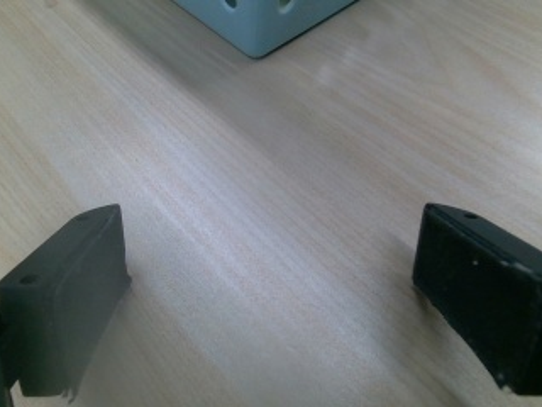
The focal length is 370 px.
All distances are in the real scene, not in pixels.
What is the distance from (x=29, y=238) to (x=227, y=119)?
0.07 meters

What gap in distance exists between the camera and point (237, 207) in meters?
0.11

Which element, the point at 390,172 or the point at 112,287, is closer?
the point at 112,287

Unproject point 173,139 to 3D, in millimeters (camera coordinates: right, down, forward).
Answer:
(-33, -22, 123)

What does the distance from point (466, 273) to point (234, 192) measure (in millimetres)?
66

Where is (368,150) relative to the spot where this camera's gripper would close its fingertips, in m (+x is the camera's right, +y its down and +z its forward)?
(0.033, -0.024, 0.013)

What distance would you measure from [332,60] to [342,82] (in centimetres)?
1.2

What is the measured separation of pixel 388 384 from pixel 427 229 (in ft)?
0.13

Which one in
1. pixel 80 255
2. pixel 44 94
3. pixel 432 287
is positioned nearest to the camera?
pixel 80 255

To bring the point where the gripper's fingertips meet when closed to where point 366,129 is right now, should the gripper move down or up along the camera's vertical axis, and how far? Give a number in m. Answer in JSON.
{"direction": "up", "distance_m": 0.032}

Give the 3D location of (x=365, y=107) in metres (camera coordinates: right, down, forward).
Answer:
(0.033, -0.034, 0.134)

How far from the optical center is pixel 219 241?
0.350ft

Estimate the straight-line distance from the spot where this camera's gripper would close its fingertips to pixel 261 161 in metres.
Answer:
0.02

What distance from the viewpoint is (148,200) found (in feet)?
0.36

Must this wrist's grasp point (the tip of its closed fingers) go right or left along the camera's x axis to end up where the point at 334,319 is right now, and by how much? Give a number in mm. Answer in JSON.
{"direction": "right", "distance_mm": 18}

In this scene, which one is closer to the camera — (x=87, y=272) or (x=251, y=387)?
(x=87, y=272)

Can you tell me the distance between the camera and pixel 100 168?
4.56 inches

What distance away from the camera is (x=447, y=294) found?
0.08 meters

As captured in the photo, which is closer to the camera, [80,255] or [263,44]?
[80,255]

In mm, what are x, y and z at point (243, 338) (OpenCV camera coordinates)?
(-7, 35, 94)

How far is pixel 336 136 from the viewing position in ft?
0.42

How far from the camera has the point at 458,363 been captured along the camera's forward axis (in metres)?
0.10

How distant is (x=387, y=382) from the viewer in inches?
3.63

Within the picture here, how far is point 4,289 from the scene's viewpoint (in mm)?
54

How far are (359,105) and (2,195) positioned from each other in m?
0.12

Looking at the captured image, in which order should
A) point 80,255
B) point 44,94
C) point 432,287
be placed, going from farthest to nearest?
1. point 44,94
2. point 432,287
3. point 80,255

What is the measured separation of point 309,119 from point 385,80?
0.04 m
